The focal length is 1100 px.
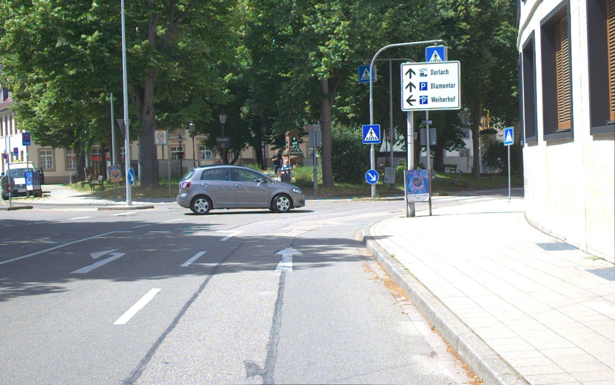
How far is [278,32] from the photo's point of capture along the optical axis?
53918mm

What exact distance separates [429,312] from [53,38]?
39.3m

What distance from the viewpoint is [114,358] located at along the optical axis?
8409 mm

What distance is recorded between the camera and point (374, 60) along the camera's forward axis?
50639mm

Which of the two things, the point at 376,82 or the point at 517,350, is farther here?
the point at 376,82

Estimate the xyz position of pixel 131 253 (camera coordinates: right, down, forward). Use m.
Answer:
(-2.98, 1.09, 18.77)

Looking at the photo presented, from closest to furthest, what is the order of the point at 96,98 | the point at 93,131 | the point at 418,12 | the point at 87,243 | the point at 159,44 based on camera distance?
the point at 87,243 → the point at 159,44 → the point at 418,12 → the point at 96,98 → the point at 93,131

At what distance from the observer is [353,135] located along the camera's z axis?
198ft

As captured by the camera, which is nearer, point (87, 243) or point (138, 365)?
point (138, 365)

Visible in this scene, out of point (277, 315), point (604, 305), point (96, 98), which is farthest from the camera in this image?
point (96, 98)

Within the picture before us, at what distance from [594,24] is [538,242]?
164 inches

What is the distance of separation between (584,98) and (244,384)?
988 cm

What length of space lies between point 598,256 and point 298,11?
37597 millimetres

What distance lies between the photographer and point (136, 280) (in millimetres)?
14266

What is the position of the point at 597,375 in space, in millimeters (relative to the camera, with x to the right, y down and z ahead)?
(1859, 1176, 6977)

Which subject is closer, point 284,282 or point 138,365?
point 138,365

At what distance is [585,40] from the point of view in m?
15.7

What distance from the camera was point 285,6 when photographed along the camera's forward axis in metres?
54.4

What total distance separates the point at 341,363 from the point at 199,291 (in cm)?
485

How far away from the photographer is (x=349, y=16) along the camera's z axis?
48836 mm

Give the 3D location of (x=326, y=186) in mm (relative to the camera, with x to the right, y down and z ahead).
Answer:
(986, -93, 51619)

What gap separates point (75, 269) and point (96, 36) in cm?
3242

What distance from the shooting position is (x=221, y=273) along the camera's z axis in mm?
15225
